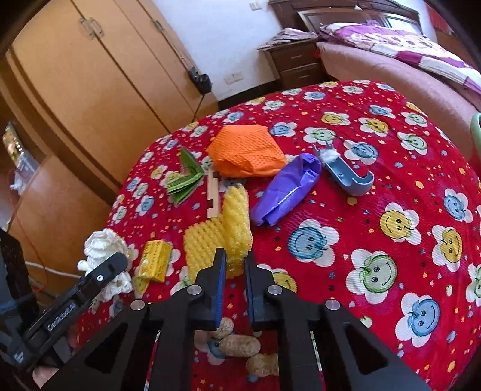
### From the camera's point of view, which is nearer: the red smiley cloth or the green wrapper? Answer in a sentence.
Between the green wrapper and the red smiley cloth, the nearer to the camera turns out to be the red smiley cloth.

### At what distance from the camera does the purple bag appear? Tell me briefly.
The depth of the purple bag is 14.1 centimeters.

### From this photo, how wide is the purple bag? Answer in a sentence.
To fit around the purple bag, the fingers should spread 3.0 centimeters.

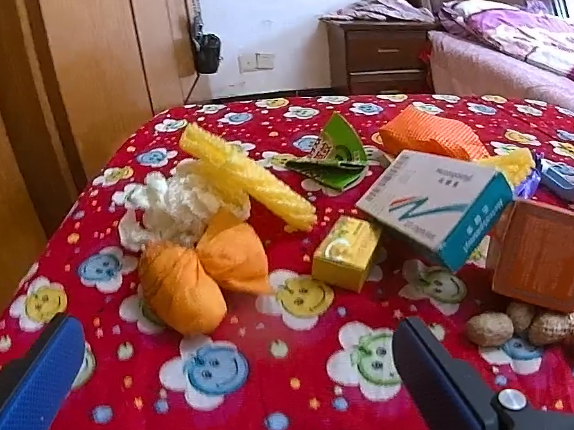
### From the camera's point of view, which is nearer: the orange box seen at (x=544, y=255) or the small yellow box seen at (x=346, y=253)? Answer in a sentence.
Between the small yellow box seen at (x=346, y=253) and the orange box seen at (x=544, y=255), the nearer to the camera turns out to be the orange box.

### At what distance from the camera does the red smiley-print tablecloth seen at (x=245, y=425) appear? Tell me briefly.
The depth of the red smiley-print tablecloth is 13.7 centimeters.

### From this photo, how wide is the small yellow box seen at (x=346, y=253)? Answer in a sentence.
To fit around the small yellow box seen at (x=346, y=253), the fingers should spread 2.9 centimeters.

